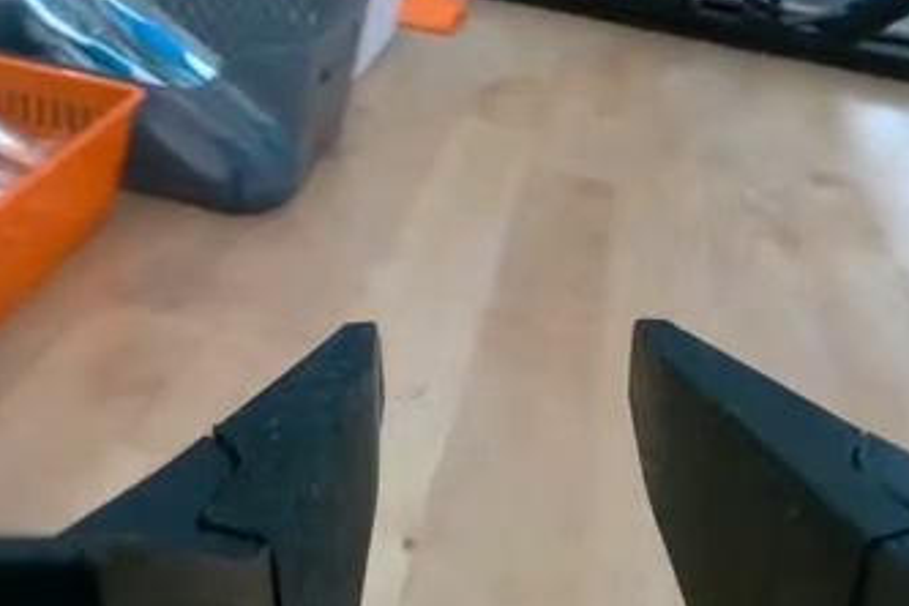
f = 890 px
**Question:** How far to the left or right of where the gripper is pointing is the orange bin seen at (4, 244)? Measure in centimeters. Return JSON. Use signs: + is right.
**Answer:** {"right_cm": -14.9}

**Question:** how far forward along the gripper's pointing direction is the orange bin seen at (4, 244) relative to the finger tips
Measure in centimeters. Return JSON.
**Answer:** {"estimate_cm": 17.4}

